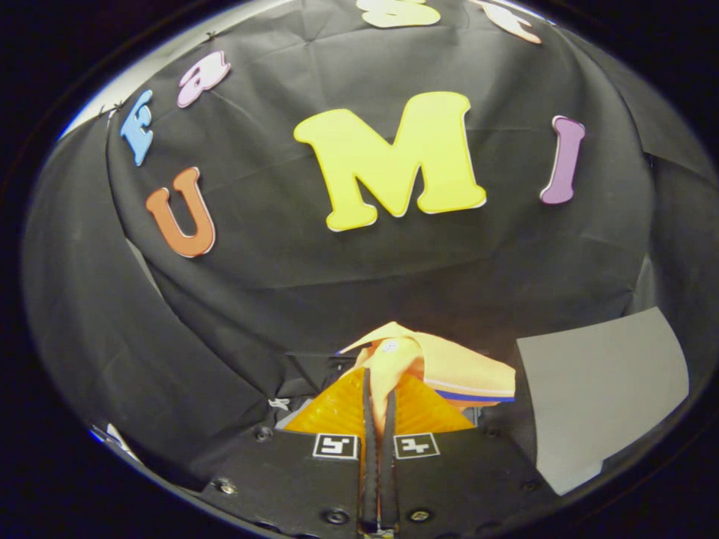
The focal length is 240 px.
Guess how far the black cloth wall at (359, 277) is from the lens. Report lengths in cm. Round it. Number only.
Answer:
63
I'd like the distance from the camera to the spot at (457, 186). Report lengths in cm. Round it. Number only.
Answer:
45
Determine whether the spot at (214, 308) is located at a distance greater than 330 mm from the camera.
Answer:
Yes.
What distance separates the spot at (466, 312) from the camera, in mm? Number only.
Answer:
678
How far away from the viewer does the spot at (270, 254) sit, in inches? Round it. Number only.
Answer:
25
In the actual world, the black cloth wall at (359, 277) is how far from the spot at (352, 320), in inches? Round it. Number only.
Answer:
8
